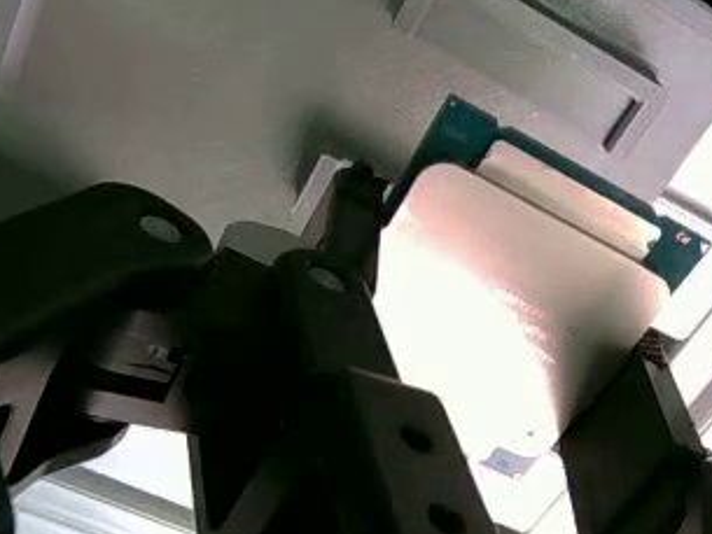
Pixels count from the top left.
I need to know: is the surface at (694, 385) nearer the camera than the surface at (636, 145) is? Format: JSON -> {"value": false}
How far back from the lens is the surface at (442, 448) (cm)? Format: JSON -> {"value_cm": 8.9}
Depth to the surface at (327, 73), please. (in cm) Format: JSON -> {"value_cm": 21.0}
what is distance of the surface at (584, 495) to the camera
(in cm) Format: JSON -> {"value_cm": 13.9}
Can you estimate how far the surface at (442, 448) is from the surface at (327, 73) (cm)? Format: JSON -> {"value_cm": 13.6}
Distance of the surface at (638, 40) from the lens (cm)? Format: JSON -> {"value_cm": 20.1}
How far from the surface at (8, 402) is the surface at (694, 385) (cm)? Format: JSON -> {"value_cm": 20.3}
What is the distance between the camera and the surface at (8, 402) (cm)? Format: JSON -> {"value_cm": 9.4}
